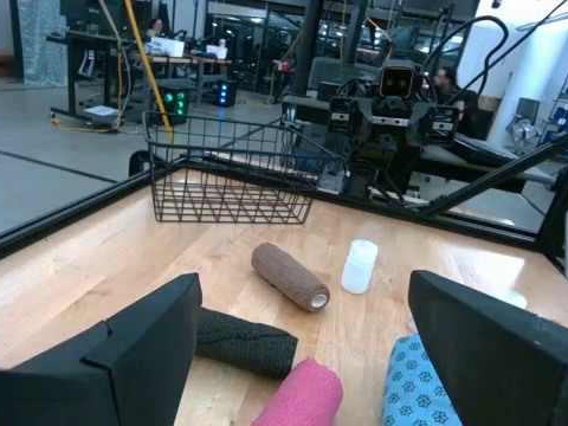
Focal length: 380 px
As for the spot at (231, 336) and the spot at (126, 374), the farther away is the spot at (231, 336).
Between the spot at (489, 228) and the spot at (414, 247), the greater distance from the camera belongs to the spot at (489, 228).
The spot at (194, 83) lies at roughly 189.5 in from the camera.
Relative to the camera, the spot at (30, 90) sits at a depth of 187.2 in.
